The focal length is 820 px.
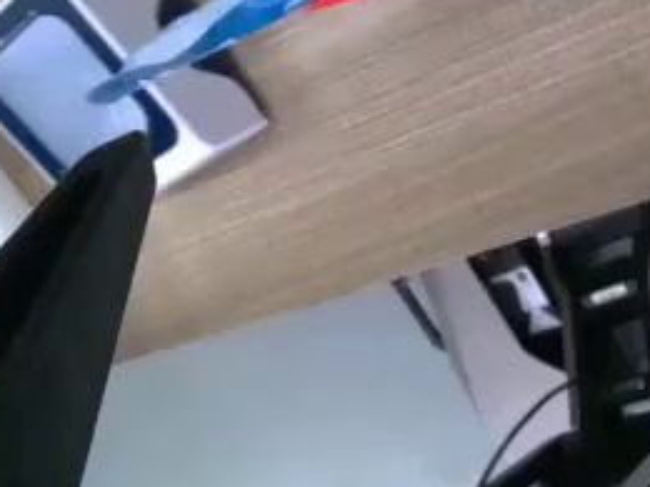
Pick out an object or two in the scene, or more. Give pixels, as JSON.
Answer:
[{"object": "white barcode scanner", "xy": [83, 68]}]

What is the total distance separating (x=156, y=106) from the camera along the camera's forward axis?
35.9 centimetres

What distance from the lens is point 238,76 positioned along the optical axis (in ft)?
1.255

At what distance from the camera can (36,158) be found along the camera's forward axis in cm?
38.7

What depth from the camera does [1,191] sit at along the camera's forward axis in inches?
18.56

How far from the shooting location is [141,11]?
0.360m
